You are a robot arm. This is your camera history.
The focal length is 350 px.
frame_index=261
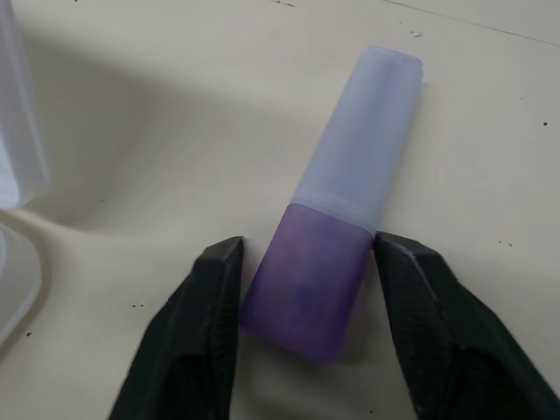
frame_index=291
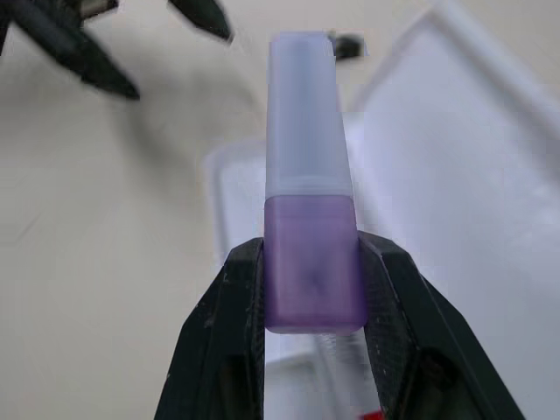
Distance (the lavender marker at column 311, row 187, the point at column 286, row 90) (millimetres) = 41
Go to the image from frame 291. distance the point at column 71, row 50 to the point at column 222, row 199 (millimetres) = 109
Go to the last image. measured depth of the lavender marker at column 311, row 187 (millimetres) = 99
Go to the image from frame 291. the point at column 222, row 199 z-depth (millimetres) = 219
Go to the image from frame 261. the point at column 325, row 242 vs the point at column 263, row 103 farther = point at column 263, row 103
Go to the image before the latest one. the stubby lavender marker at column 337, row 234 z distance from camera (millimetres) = 92
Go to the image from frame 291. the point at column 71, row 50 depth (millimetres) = 154
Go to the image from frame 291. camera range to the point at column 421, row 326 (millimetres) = 61
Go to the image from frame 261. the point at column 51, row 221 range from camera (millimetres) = 106
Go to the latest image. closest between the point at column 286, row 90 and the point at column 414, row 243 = point at column 286, row 90
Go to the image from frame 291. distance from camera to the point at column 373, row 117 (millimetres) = 204
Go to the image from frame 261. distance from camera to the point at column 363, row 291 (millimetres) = 99
